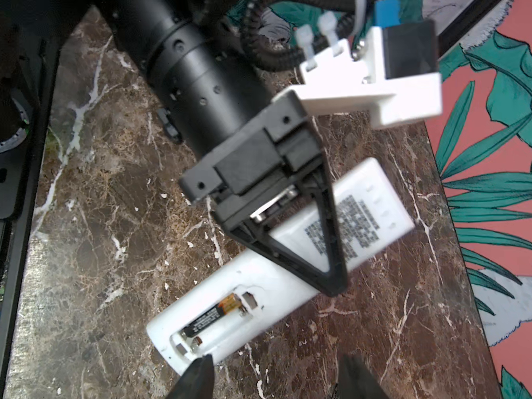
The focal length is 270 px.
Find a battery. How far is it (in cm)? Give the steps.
Location: (228, 304)
Opposite edges: (183, 332), (238, 298)
Apparent size = √((238 - 183)² + (332 - 298)²) = 65 px
Actual size ≈ 4.3 cm
Depth = focal length · actual size / apparent size = 270 · 4.3 / 65 = 17.9 cm
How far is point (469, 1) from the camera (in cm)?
56.3
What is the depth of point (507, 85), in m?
0.528
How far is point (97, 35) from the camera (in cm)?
38.1
